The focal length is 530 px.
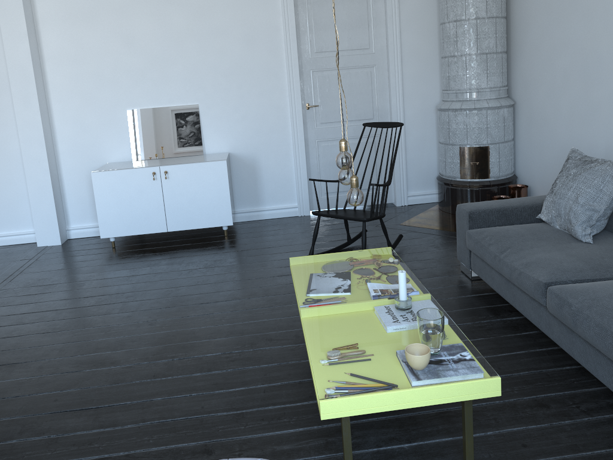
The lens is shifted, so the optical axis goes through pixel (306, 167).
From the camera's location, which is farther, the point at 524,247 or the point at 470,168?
the point at 470,168

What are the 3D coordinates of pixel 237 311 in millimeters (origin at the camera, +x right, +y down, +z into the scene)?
(-435, 910, 3317)

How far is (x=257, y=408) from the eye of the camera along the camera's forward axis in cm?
232

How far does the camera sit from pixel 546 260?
8.98 feet

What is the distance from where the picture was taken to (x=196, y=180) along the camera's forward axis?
480cm

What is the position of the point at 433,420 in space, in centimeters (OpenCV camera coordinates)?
(52, 103, 215)

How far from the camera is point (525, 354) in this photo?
2.58 meters

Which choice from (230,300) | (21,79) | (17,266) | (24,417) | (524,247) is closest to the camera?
(24,417)

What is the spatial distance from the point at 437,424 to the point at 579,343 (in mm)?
735

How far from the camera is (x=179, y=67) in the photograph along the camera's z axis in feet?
17.0

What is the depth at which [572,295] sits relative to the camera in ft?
7.71

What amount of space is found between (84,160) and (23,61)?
3.45 feet

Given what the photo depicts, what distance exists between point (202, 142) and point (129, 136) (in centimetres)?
72

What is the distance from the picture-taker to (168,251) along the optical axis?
15.3ft

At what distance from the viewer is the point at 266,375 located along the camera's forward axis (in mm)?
2577

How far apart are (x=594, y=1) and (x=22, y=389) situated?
4299 millimetres

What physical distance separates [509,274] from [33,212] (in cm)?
432

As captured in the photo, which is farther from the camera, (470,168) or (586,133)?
(470,168)

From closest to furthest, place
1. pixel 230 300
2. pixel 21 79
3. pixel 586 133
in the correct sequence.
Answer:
pixel 230 300, pixel 586 133, pixel 21 79

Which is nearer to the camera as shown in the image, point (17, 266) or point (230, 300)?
point (230, 300)

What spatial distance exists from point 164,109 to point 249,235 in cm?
152

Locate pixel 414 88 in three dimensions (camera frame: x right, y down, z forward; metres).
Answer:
(1.11, -0.81, 5.44)

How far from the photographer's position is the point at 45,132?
5.00 m
